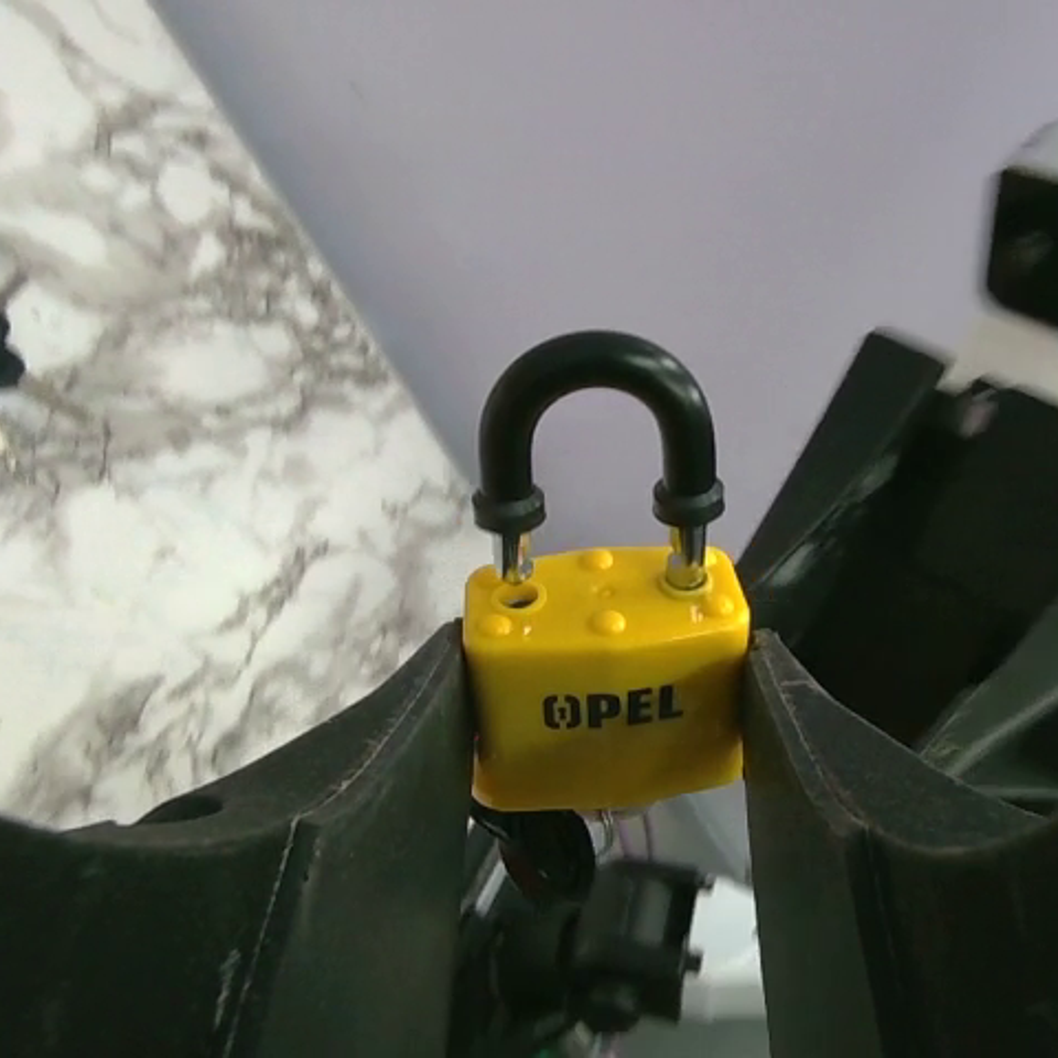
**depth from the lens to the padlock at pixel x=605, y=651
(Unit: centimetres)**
12.6 cm from the camera.

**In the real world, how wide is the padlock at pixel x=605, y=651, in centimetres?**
That'd be about 4.0 cm.

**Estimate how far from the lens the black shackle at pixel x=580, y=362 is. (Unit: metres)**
It's about 0.112 m away.

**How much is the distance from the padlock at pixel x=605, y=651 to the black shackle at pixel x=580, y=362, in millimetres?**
Straight line: 42 mm.

